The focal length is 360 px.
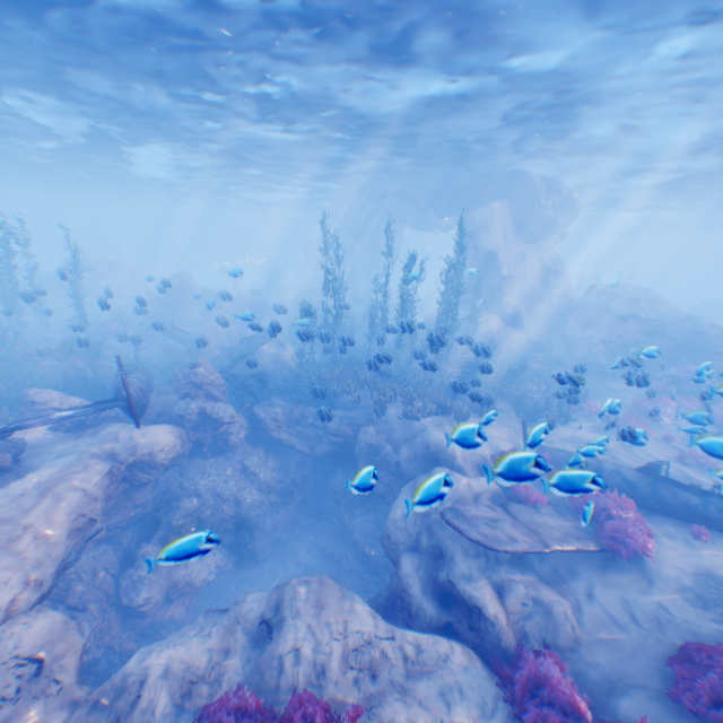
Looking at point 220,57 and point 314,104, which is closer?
point 220,57

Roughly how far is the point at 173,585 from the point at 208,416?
507cm

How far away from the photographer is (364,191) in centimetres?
3206

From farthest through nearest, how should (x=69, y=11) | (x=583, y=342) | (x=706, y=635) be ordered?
(x=583, y=342)
(x=69, y=11)
(x=706, y=635)

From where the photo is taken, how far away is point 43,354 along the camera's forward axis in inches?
544

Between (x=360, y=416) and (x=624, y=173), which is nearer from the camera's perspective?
(x=360, y=416)

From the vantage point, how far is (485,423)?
20.5 ft

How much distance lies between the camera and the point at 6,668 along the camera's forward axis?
566 centimetres

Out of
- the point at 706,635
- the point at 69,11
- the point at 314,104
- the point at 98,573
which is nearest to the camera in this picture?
the point at 706,635

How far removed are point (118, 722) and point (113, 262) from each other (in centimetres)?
3684

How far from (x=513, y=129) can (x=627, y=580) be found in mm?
18711

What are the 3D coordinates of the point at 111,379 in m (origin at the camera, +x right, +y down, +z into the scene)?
(-12.13, 0.85, 17.53)

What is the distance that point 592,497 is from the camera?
9.34m

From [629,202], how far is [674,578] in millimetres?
36546

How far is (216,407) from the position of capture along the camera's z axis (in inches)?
491

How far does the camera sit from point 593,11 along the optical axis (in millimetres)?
9383

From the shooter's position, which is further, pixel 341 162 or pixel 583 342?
pixel 341 162

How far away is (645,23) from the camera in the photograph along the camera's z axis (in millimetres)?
9688

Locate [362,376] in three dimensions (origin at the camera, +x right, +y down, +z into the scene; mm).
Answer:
(26, 711, 16844)

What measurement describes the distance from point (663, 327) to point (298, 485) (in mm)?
21431

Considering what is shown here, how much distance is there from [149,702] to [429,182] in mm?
31106

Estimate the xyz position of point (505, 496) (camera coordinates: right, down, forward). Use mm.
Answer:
(4124, 3866, 10352)

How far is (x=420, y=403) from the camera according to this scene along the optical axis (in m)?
14.5
